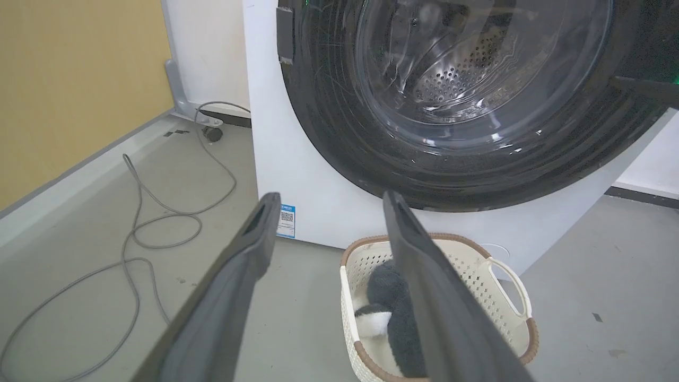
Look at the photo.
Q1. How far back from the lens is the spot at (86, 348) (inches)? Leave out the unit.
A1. 17.7

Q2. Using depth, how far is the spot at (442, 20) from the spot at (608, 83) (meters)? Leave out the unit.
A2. 0.224

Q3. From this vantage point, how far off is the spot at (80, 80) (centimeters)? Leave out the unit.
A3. 65.5

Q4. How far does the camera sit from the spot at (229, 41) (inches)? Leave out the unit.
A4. 35.8

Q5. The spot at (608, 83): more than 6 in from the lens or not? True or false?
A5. True

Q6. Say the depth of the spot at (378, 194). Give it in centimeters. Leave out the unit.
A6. 45.9

